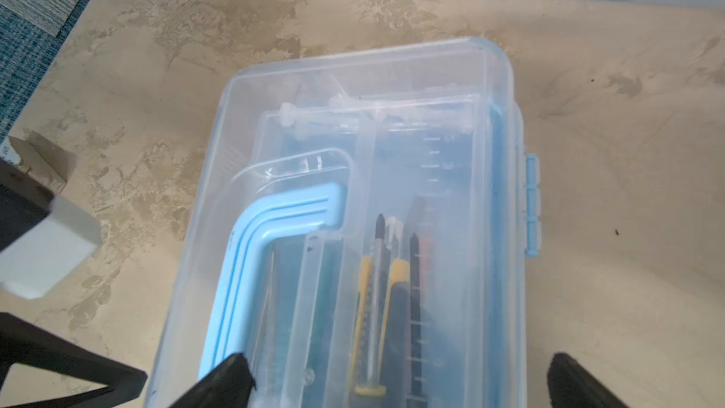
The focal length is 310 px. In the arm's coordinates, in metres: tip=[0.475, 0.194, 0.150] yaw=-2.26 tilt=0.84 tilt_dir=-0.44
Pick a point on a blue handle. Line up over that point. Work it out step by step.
Blue handle: at (270, 234)
Where the gripper would land: (445, 342)
Error right in the picture ≈ -0.072 m
Error up in the picture ≈ 0.053 m
Picture right, in the arm's axes = (cos(yaw), sin(yaw)) = (cos(-2.26), sin(-2.26)) = (-0.636, -0.772)
Picture up, in the arm's axes = (-sin(yaw), cos(yaw)) = (0.772, -0.636)
Move = error right · picture right + error up · picture up = -0.072 · (-0.636, -0.772) + 0.053 · (0.772, -0.636) = (0.087, 0.022) m
New position = tip + move = (0.475, 0.194) + (0.087, 0.022) = (0.562, 0.216) m
Length of the move = √(0.087² + 0.022²) = 0.090 m
Lined up before the move (within 0.02 m)? 0.090 ≥ 0.02, so no
